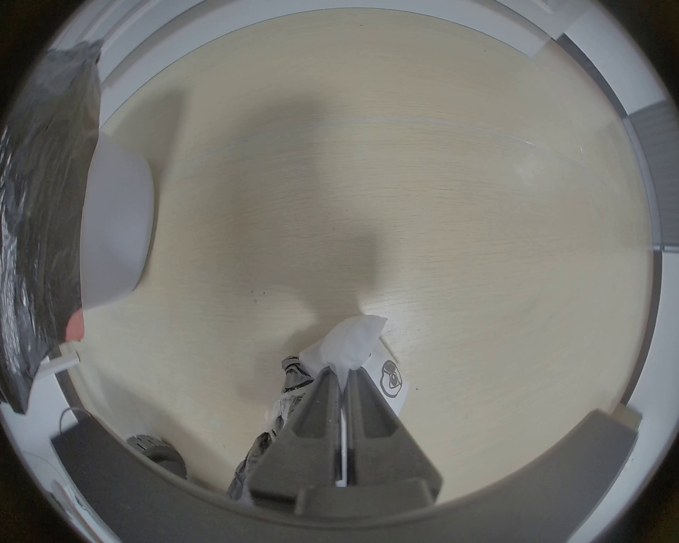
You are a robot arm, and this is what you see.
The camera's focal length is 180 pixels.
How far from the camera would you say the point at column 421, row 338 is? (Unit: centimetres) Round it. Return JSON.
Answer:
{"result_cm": 13}
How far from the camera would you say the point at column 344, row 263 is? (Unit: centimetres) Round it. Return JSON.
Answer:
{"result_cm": 13}
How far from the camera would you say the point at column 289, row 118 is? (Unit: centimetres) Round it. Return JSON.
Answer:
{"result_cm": 12}
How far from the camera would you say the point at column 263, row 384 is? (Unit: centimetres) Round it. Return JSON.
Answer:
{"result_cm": 14}
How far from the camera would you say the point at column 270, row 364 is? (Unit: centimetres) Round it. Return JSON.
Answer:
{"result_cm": 14}
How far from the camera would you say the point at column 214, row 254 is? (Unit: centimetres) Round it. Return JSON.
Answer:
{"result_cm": 13}
